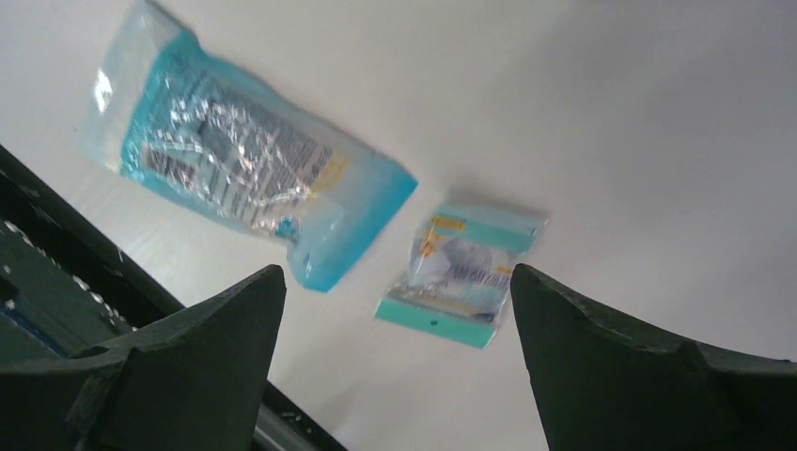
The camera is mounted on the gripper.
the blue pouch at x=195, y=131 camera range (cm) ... 21.3
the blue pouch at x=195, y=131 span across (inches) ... 3.3
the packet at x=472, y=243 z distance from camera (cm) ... 23.1
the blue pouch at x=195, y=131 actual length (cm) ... 17.4
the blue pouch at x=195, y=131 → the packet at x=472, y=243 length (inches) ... 6.4
